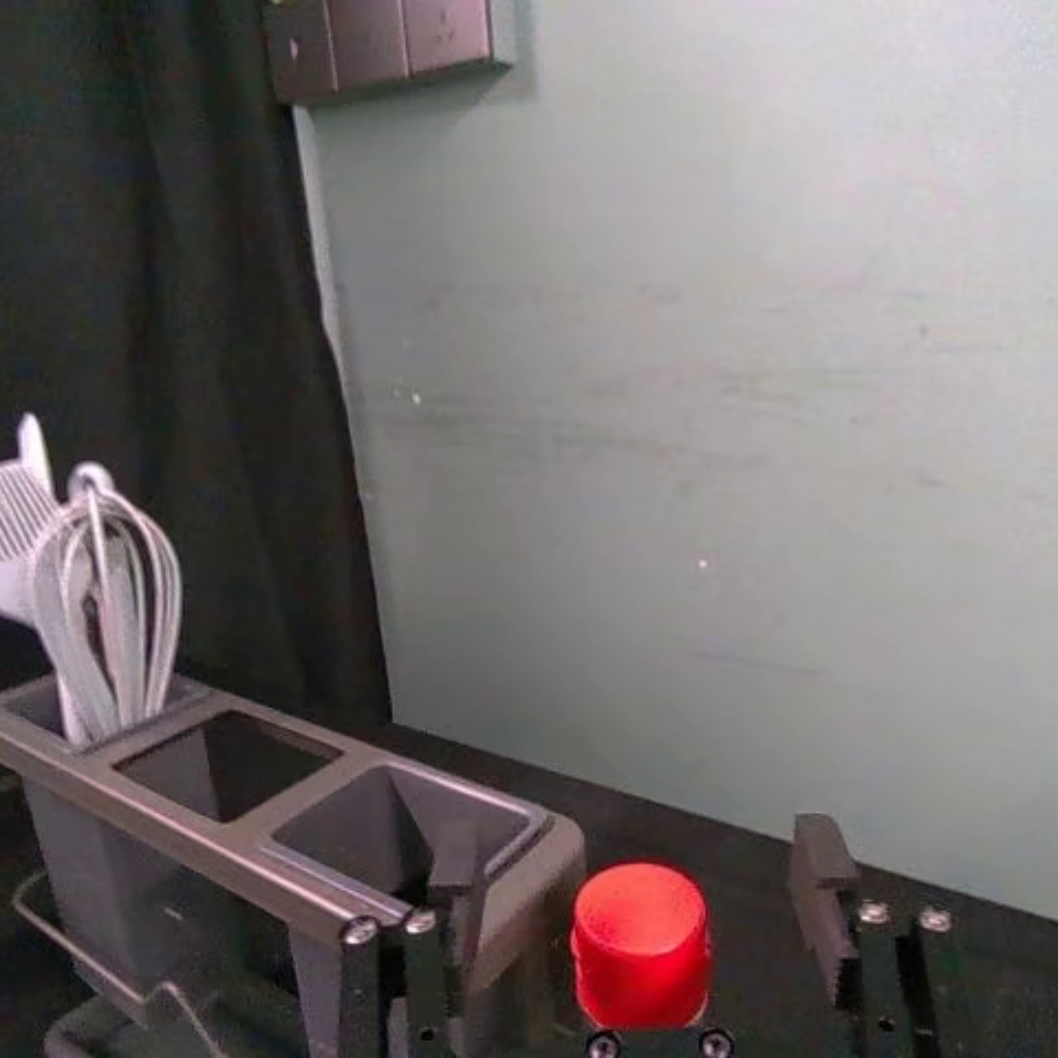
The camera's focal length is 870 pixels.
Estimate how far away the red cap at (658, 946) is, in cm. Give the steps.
Physical span ≈ 3.1 cm
Endpoints: (569, 946), (710, 946)
Apparent span = 710 − 569 = 141 px
Distance from the camera = focal length × physical span ÷ apparent span = 870 × 3.1 ÷ 141 = 19.1 cm
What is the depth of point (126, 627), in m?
0.316
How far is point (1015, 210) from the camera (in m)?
0.594
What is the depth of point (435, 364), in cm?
88.7
